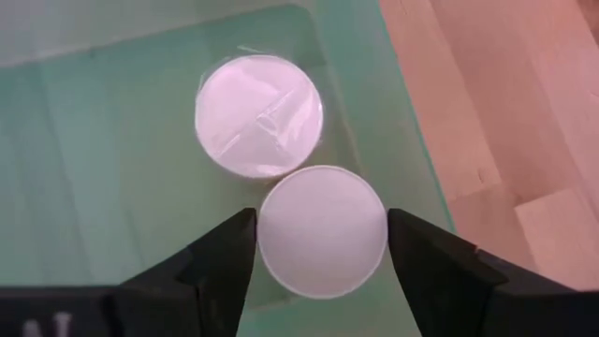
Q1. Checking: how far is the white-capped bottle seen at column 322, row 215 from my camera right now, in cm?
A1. That's 10.1 cm.

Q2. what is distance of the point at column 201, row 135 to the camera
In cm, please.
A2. About 10.2 cm from the camera.

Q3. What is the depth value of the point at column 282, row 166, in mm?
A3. Roughly 101 mm from the viewpoint.

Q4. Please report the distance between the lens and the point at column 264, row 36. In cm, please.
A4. 18.9 cm from the camera.

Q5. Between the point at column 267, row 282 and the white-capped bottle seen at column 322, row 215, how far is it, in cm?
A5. It's about 8.9 cm.

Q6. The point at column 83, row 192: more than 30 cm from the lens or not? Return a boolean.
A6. False

